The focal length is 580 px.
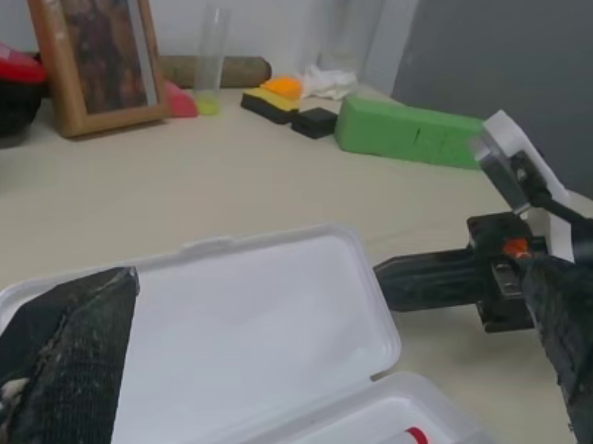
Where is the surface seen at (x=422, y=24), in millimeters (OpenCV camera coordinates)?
(225, -351, 1033)

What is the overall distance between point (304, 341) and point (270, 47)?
26.57 inches

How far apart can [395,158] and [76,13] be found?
1.236 feet

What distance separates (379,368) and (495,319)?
71 mm

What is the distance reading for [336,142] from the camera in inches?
27.69

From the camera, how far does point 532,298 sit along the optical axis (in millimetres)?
105

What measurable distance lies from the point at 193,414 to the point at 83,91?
1.294 feet

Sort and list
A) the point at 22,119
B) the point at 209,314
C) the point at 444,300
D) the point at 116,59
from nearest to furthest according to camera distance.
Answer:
1. the point at 209,314
2. the point at 444,300
3. the point at 22,119
4. the point at 116,59

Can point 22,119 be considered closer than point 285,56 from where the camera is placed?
Yes

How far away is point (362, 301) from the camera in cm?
32.6

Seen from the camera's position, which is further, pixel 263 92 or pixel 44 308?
pixel 263 92

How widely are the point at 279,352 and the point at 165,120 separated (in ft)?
1.402

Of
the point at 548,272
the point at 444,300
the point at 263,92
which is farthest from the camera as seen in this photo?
the point at 263,92

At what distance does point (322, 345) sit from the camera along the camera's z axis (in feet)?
0.998

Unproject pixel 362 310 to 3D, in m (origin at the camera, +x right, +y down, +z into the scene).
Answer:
(0.038, 0.050, 0.324)

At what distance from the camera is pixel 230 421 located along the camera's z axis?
266 millimetres

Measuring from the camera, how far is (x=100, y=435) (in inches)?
3.21

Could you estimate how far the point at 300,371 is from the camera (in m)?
0.294

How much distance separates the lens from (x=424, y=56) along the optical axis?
3.434ft

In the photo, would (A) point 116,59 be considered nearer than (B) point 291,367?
No

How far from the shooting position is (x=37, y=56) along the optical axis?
1.912 ft

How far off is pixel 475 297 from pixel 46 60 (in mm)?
437

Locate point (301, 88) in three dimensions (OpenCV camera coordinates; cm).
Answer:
(0.8, -19.0, 83.3)
